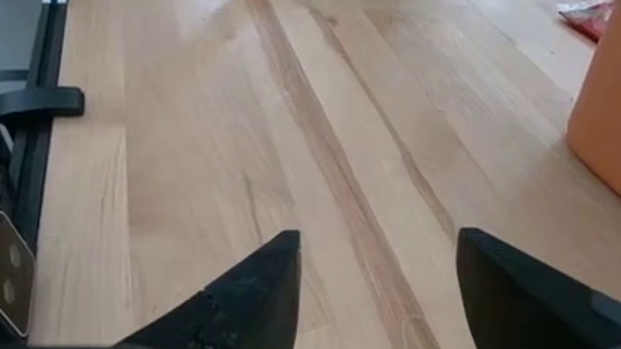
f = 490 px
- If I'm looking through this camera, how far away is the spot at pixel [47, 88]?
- 32.9 centimetres
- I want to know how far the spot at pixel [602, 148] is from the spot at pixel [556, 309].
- 30.5 centimetres
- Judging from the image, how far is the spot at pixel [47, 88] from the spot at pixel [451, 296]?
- 28.8 centimetres
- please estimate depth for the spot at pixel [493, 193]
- 31.9 centimetres
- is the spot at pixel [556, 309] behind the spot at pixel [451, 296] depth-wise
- no
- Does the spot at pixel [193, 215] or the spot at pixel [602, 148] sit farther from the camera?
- the spot at pixel [602, 148]
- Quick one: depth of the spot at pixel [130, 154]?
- 30.5 centimetres
